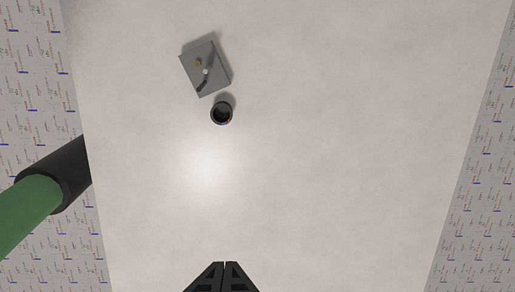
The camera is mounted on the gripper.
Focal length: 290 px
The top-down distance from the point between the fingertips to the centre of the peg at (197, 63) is 83 mm.
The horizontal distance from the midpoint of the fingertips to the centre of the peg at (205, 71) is 68 mm.
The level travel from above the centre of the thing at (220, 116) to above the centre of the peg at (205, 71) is 70 mm.
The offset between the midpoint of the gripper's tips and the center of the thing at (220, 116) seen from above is 32 mm.
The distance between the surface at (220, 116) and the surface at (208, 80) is 64 mm.
